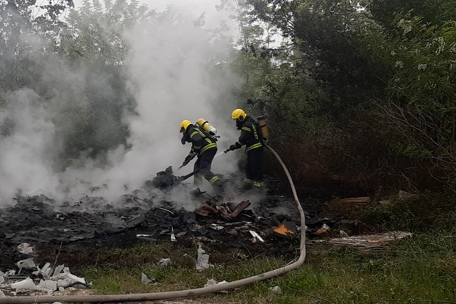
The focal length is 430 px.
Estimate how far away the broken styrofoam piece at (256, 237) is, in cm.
667.2
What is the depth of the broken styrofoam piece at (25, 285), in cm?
418.0
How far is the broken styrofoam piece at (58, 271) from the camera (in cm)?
481.2
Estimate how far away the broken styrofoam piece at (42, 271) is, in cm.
475.8
